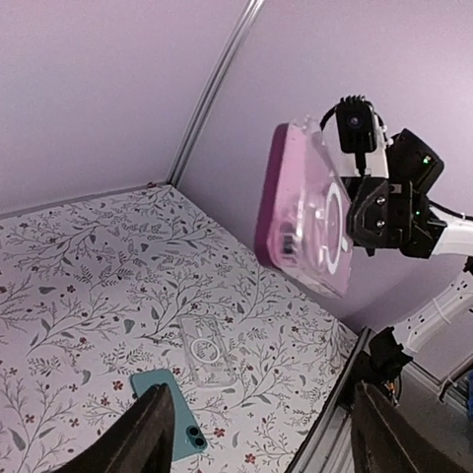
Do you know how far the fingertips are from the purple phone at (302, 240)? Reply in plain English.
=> The straight-line distance between the gripper tips and the purple phone at (302, 240) is 7.3 centimeters.
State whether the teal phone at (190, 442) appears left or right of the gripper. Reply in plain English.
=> Measured against the claw, the teal phone at (190, 442) lies left.
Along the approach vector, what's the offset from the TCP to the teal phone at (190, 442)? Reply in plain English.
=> Moving straight along its axis, the tool tip reaches the level of the teal phone at (190, 442) after 17.6 centimeters.
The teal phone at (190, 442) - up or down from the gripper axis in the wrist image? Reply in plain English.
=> Seen from the hand camera, aiming at the teal phone at (190, 442) calls for a shift down.
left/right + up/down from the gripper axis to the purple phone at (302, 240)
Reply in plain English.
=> The alignment correction needed for the purple phone at (302, 240) in the gripper frame is 1.7 centimeters to the right and 2.1 centimeters up.
